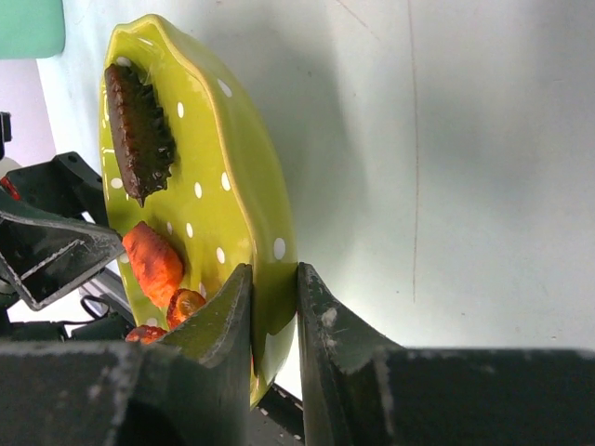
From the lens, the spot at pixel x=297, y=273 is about 0.135 m away.
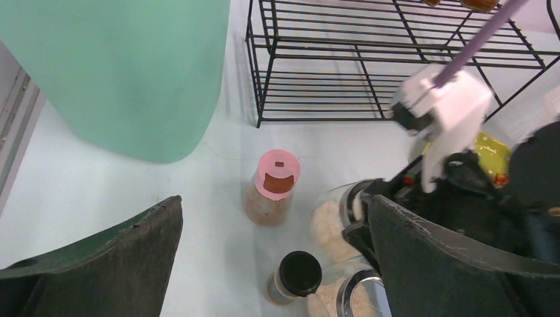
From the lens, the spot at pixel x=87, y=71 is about 0.282 m away.
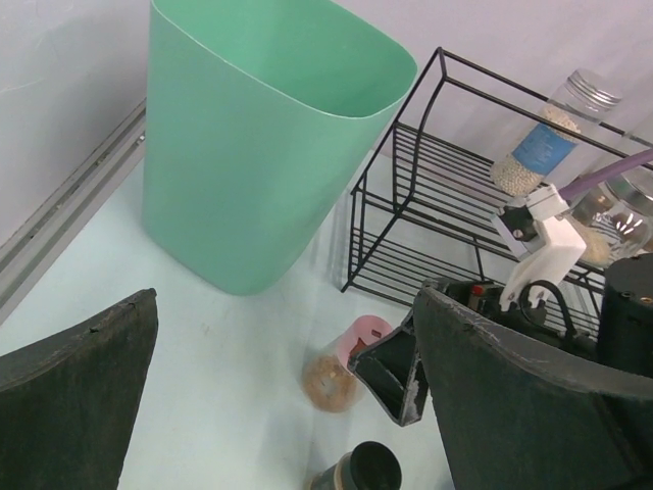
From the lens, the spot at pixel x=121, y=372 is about 0.114 m away.
